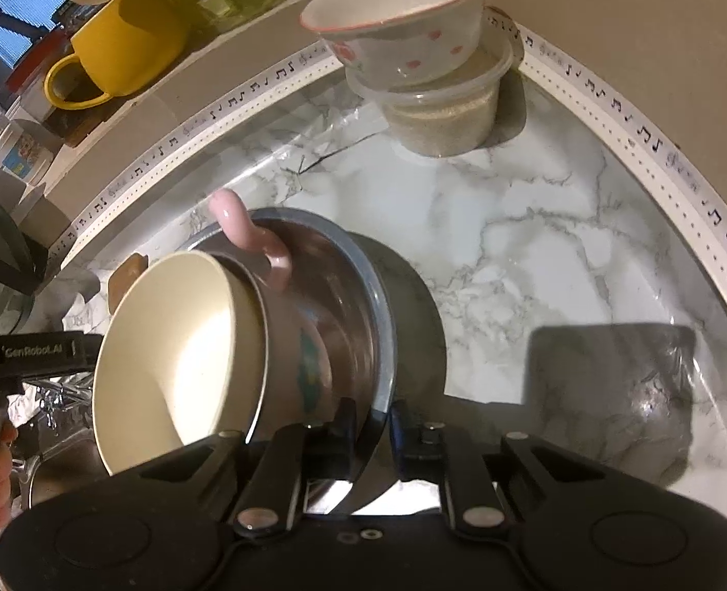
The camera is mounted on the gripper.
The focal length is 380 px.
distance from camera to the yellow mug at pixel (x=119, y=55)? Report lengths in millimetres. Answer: 201
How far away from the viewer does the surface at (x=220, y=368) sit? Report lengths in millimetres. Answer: 154
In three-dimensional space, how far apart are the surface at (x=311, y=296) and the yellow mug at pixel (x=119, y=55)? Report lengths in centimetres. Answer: 24.5
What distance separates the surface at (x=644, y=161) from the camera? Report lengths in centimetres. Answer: 15.0
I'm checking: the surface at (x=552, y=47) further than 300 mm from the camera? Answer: nope
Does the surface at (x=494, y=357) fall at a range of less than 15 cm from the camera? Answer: nope
